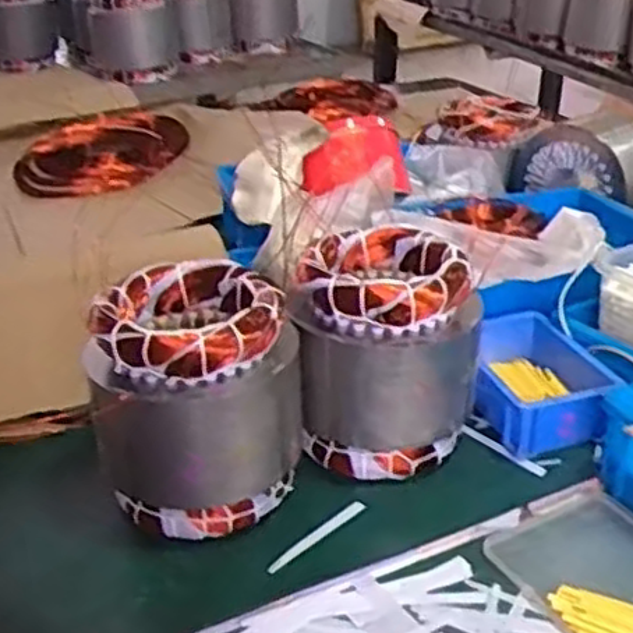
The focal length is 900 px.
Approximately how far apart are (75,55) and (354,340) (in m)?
1.593

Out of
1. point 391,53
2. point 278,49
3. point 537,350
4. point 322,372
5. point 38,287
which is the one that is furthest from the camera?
point 391,53

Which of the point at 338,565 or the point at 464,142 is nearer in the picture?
the point at 338,565

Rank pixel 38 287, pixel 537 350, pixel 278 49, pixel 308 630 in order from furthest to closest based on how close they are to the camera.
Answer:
pixel 278 49 > pixel 38 287 > pixel 537 350 > pixel 308 630

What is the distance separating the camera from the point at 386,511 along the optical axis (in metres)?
0.679

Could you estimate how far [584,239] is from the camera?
0.808 m

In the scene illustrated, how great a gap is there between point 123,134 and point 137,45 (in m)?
0.321

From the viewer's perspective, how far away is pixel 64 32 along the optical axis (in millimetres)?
2129

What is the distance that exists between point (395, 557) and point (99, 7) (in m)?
1.444

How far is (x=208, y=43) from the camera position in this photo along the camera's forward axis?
188.5 cm

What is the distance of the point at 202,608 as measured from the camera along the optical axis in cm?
59.2

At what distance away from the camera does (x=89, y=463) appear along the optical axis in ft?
2.390

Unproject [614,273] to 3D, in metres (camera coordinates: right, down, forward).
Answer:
(0.264, -0.038, 0.807)

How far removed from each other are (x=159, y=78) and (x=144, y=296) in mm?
1099

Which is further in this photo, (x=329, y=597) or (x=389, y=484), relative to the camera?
(x=389, y=484)

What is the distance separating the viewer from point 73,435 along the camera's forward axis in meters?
0.784

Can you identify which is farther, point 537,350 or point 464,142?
point 464,142

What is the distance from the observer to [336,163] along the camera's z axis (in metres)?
1.010

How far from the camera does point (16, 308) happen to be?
3.492 feet

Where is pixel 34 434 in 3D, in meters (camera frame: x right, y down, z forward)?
(-0.251, 0.105, 0.786)

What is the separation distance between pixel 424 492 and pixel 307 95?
1115 mm

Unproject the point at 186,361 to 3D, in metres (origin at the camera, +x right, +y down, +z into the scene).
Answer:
(-0.085, 0.030, 0.583)

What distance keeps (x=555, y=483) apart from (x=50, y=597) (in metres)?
0.388
